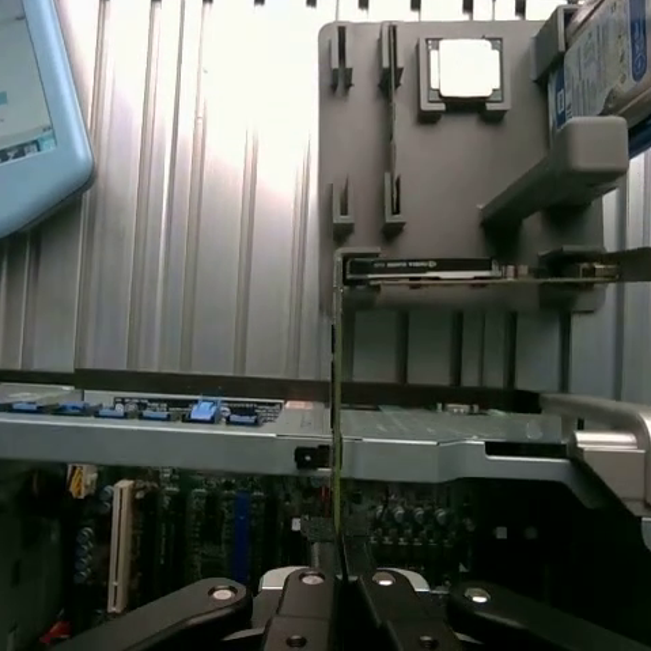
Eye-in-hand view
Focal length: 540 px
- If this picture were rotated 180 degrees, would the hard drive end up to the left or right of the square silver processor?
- Left.
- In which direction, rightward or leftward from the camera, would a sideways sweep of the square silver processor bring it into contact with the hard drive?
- Rightward.
